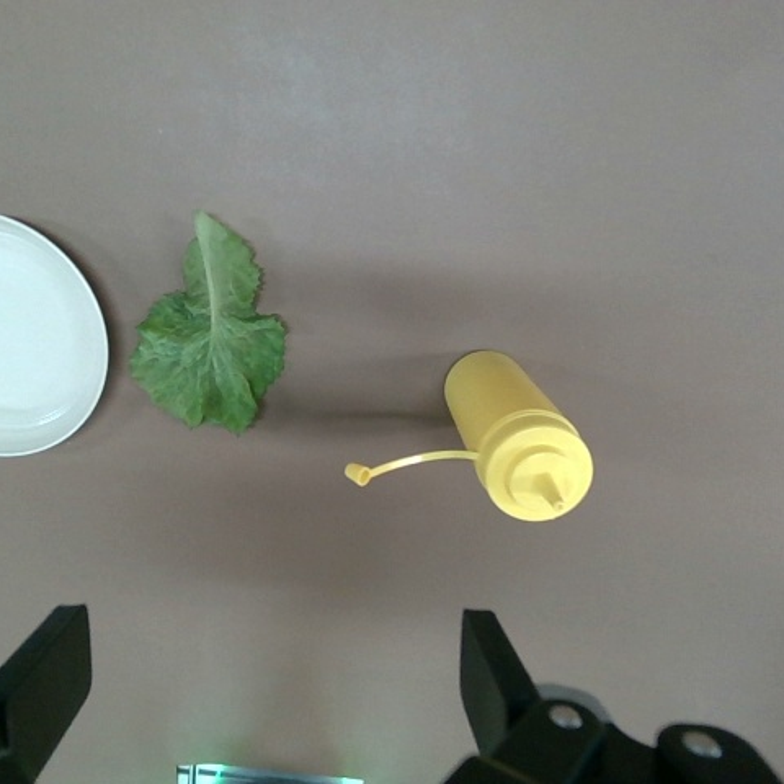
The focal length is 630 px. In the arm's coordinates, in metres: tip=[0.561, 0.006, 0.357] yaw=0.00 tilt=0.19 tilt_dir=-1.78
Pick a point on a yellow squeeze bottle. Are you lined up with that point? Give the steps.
Yellow squeeze bottle: at (533, 458)
Where the gripper would land: (323, 336)
Gap right in the picture ≈ 0.122 m
Gap up in the picture ≈ -0.033 m
Picture right, in the arm's axes = (cos(yaw), sin(yaw)) = (cos(0.00), sin(0.00)) = (1.000, 0.000)
Picture up, in the arm's axes = (-sin(yaw), cos(yaw)) = (0.000, 1.000)
Move = gap right × picture right + gap up × picture up = 0.122 × (1.000, 0.000) + (-0.033) × (0.000, 1.000) = (0.122, -0.033) m
Goal = tip + move = (0.561, 0.006) + (0.122, -0.033) = (0.683, -0.027) m
Length of the move = √(0.122² + (-0.033)²) = 0.126 m
Lined up (within 0.02 m)? 0.126 ≥ 0.02, so no
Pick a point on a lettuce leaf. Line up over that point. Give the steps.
Lettuce leaf: at (209, 355)
Where the gripper would land: (323, 336)
Gap right in the picture ≈ -0.089 m
Gap up in the picture ≈ -0.011 m
Picture right, in the arm's axes = (cos(yaw), sin(yaw)) = (cos(0.00), sin(0.00)) = (1.000, 0.000)
Picture up, in the arm's axes = (-sin(yaw), cos(yaw)) = (0.000, 1.000)
Move = gap right × picture right + gap up × picture up = -0.089 × (1.000, 0.000) + (-0.011) × (0.000, 1.000) = (-0.089, -0.011) m
Goal = tip + move = (0.561, 0.006) + (-0.089, -0.011) = (0.472, -0.005) m
Length of the move = √((-0.089)² + (-0.011)²) = 0.090 m
Lined up before the move (within 0.02 m)? 0.090 ≥ 0.02, so no
